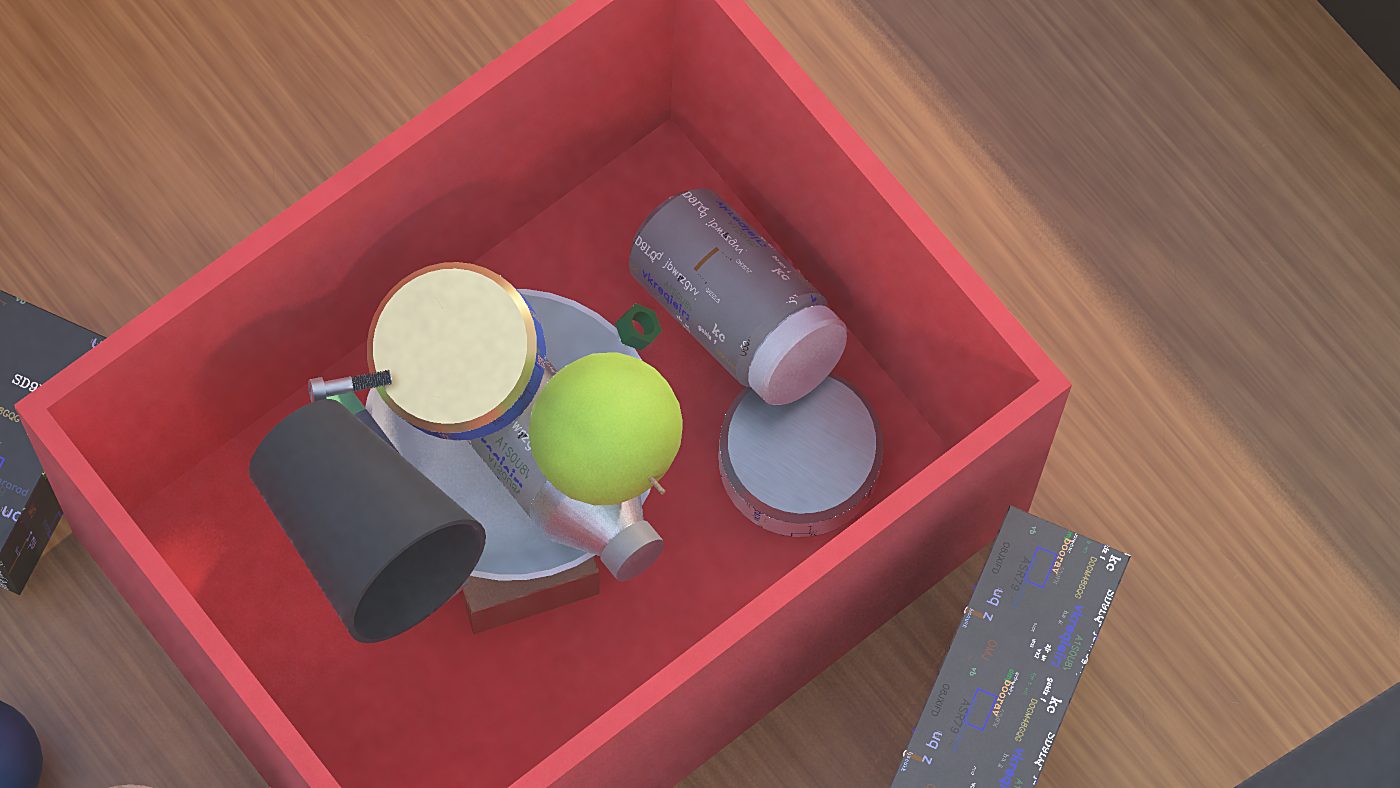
### Determine whether the cup is narrower than 0.029 m.
No.

### What is the length of the cup at its widest or tallest, whichever is longer in metres? Just the number.
0.12

### How wide is the can seen at (801, 458), for grasping purposes in metres? Just the number.
0.08

### how far apart the can seen at (801, 458) and the nut seen at (646, 323)
In metres, please. Just the number.
0.11

